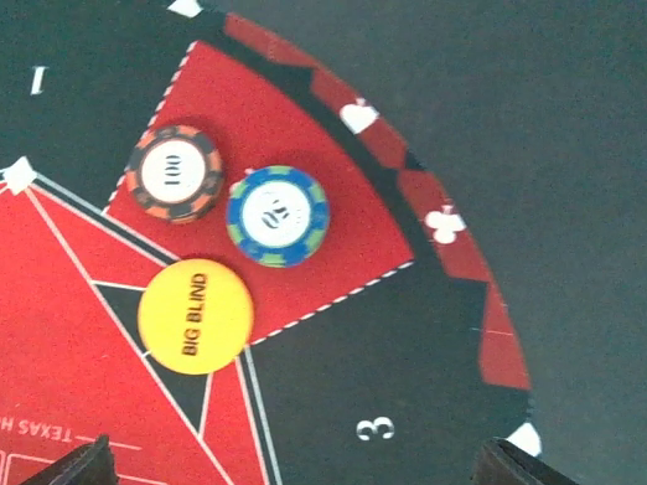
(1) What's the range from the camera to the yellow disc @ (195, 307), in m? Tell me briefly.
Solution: Looking through the camera, the yellow disc @ (195, 307) is about 0.203 metres away.
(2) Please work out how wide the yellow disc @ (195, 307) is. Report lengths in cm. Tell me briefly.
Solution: From the image, the width of the yellow disc @ (195, 307) is estimated at 4.8 centimetres.
